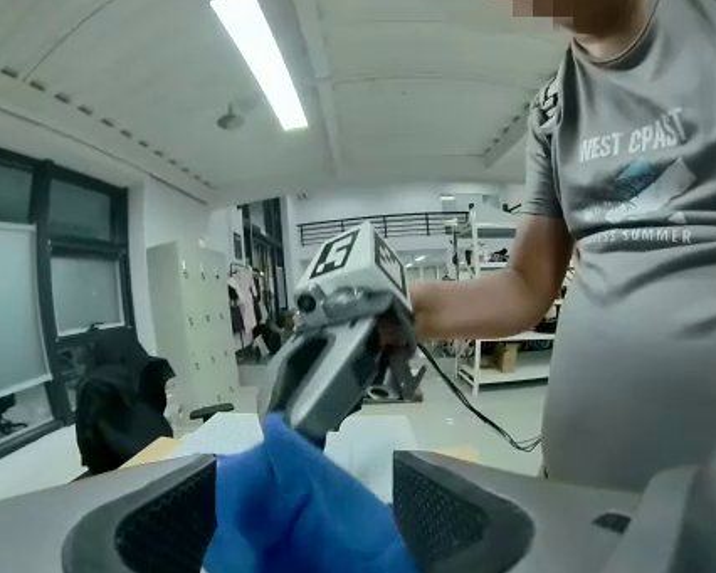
How far into the scene is pixel (229,420), counting from the camera, in centimeters? Reply in plain English.
=> About 31 centimetres.
Give the 3D distance separating pixel (320,326) and pixel (229,420). Answer in centimeters. Reply in plain English.
=> Straight line: 25 centimetres.
Pixel (320,326) — depth, in centimeters? Reply in plain English.
=> Looks like 20 centimetres.
From where the camera stands, is pixel (424,331) or pixel (182,291) closer? Reply in plain English.
=> Going with pixel (424,331).
Is the camera closer to pixel (202,116) than to pixel (192,189)?
=> yes
Say the depth of pixel (113,299). Answer in centimeters. Reply in plain English.
=> The depth is 184 centimetres.
Length of the straight line joining pixel (182,291) and pixel (192,189), in centimeters? Reply in plain English.
=> Estimated: 168 centimetres.
